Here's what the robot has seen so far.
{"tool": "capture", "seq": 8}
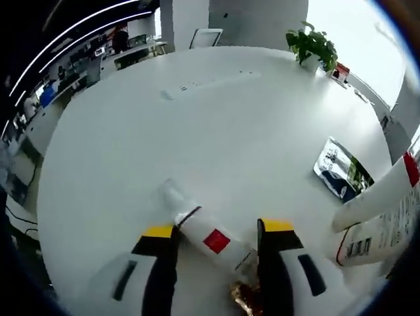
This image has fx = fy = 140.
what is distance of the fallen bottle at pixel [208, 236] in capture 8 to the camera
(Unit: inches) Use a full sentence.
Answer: The z-distance from the camera to the fallen bottle at pixel [208, 236] in capture 8 is 4.0 inches.
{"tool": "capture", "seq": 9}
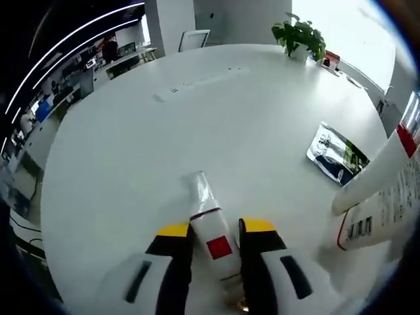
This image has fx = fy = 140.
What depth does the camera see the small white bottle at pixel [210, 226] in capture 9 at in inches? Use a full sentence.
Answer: The small white bottle at pixel [210, 226] in capture 9 has a depth from the camera of 3.6 inches.
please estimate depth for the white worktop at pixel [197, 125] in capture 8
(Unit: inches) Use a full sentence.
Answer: From where the picture was taken, the white worktop at pixel [197, 125] in capture 8 is about 8.1 inches away.
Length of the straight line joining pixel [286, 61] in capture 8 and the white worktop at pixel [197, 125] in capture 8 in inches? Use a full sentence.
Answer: The real-world distance between pixel [286, 61] in capture 8 and the white worktop at pixel [197, 125] in capture 8 is approximately 31.2 inches.
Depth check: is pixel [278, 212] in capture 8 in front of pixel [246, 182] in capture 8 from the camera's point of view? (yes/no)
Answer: Yes
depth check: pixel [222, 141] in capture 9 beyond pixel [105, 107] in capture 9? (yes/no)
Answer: No
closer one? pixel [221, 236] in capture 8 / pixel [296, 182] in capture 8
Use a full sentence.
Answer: Comparing pixel [221, 236] in capture 8 with pixel [296, 182] in capture 8, the nearer to the camera is pixel [221, 236] in capture 8.
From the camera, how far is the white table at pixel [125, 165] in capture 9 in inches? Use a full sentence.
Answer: Judging by eye, the white table at pixel [125, 165] in capture 9 is 6.6 inches from the camera.
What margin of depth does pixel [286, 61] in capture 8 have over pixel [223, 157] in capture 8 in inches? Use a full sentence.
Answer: The additional distance from the camera to pixel [286, 61] in capture 8, beyond pixel [223, 157] in capture 8, is 16.4 inches.
